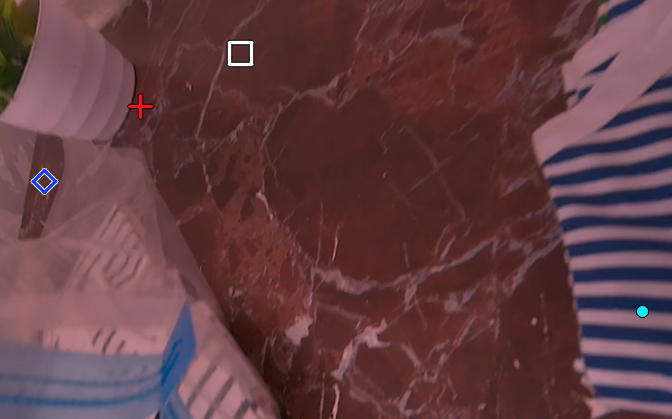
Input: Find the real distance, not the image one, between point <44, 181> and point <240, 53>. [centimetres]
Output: 39.4 cm.
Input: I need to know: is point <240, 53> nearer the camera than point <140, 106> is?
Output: Yes.
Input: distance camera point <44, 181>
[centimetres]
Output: 64.5 cm.
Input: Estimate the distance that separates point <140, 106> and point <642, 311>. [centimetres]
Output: 46.3 cm.
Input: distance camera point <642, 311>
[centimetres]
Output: 19.8 cm.
